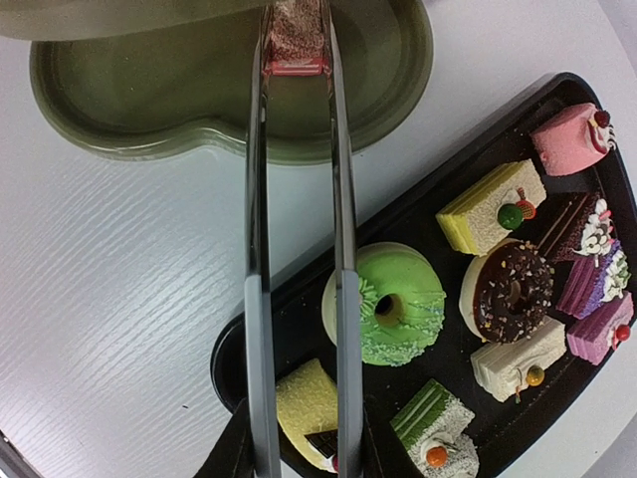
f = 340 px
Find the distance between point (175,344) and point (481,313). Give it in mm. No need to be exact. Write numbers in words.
One hundred eighty-one millimetres.
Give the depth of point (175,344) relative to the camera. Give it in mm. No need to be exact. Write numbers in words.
One hundred eighty-four millimetres.
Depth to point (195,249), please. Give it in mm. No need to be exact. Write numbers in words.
One hundred eighty-two millimetres.
